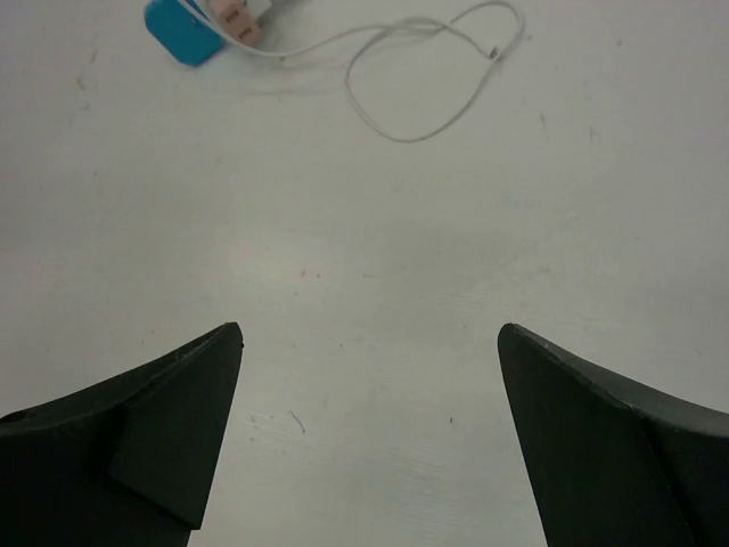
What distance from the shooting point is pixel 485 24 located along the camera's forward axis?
0.43m

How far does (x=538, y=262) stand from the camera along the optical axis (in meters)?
0.38

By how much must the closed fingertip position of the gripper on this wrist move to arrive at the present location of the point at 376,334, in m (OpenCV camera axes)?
(0.004, 0.030, 0.250)

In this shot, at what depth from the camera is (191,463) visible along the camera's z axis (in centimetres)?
11.1

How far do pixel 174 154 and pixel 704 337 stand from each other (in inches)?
20.90

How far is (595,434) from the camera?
8.5 centimetres

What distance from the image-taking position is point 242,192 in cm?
46.2

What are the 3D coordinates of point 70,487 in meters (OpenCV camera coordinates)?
(-0.046, 0.031, 0.067)

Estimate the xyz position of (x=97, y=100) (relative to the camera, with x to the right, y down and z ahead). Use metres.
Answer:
(-0.337, -0.219, 0.539)

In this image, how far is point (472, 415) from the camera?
0.37m

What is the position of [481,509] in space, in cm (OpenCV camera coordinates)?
(8.5, 18.2, 35.2)

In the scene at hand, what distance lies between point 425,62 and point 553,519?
16.94 inches

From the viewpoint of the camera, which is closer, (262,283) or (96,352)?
(262,283)

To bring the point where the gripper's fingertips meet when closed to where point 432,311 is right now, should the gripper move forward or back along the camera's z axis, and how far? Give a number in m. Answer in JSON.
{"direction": "forward", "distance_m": 0.242}

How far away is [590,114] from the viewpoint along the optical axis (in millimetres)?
390

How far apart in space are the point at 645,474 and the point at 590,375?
0.098 ft

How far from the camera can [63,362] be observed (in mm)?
478

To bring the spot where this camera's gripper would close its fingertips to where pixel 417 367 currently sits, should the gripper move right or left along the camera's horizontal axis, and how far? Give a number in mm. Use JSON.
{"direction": "right", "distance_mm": 39}

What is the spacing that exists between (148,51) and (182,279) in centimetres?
29.4

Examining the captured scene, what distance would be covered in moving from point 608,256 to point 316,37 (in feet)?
1.21

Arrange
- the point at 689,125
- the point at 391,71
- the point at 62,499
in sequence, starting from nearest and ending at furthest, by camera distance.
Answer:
the point at 62,499
the point at 689,125
the point at 391,71

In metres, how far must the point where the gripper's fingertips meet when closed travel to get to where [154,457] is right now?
0.07

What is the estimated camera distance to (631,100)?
38.3cm

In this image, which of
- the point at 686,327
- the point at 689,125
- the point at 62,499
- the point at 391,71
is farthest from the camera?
the point at 391,71

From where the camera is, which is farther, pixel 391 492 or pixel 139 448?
pixel 391 492

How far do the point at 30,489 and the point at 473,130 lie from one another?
0.41m

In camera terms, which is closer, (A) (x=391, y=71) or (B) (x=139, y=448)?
(B) (x=139, y=448)
